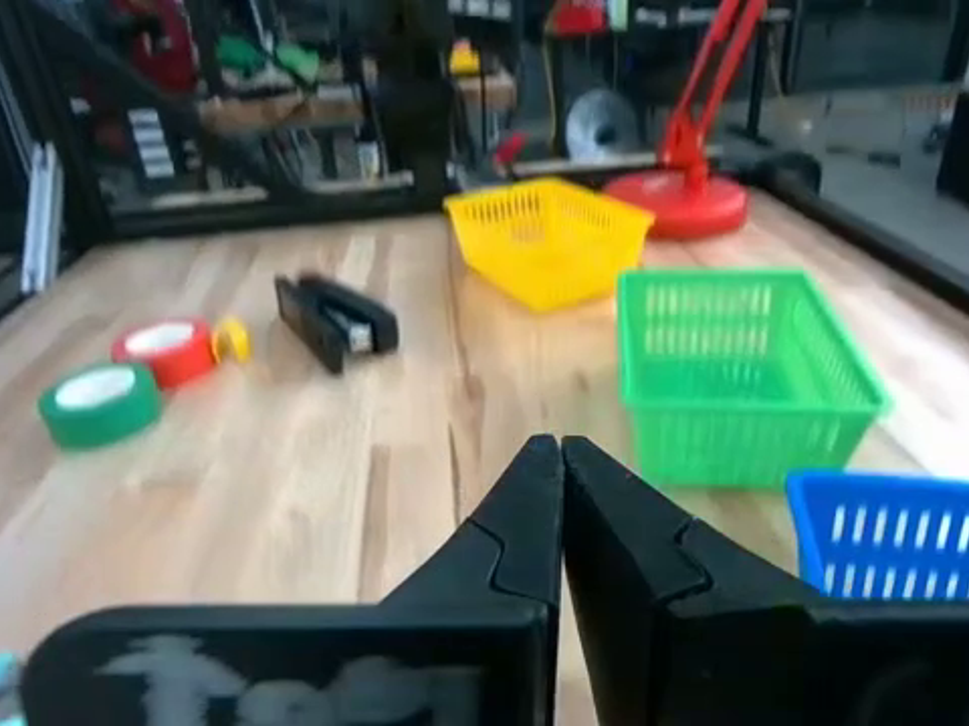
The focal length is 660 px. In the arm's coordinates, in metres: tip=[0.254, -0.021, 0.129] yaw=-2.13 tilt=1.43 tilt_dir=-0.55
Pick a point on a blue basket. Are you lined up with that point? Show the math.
Blue basket: pixel (905, 537)
Where the gripper would land, going straight down: below the picture
Gap right in the picture ≈ 0.127 m
Gap up in the picture ≈ 0.095 m
Picture right, in the arm's axes = (cos(yaw), sin(yaw)) = (cos(-2.13), sin(-2.13)) = (-0.531, -0.848)
Picture up, in the arm's axes = (-sin(yaw), cos(yaw)) = (0.848, -0.531)
Move = gap right * picture right + gap up * picture up = 0.127 * (-0.531, -0.848) + 0.095 * (0.848, -0.531) = (0.013, -0.158) m
Target = tip + move = (0.254, -0.021) + (0.013, -0.158) = (0.267, -0.179) m
Distance to move = sqrt(0.013^2 + (-0.158)^2) = 0.159 m
Lined up (within 0.02 m)? 0.159 >= 0.02, so no
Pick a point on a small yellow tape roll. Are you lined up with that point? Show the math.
Small yellow tape roll: pixel (233, 343)
Where the gripper would land, going straight down: below the picture
Gap right in the picture ≈ -0.212 m
Gap up in the picture ≈ 0.317 m
Picture right, in the arm's axes = (cos(yaw), sin(yaw)) = (cos(-2.13), sin(-2.13)) = (-0.531, -0.848)
Picture up, in the arm's axes = (-sin(yaw), cos(yaw)) = (0.848, -0.531)
Move = gap right * picture right + gap up * picture up = -0.212 * (-0.531, -0.848) + 0.317 * (0.848, -0.531) = (0.381, 0.011) m
Target = tip + move = (0.254, -0.021) + (0.381, 0.011) = (0.635, -0.010) m
Distance to move = sqrt(0.381^2 + 0.011^2) = 0.381 m
Lined up (within 0.02 m)? 0.381 >= 0.02, so no
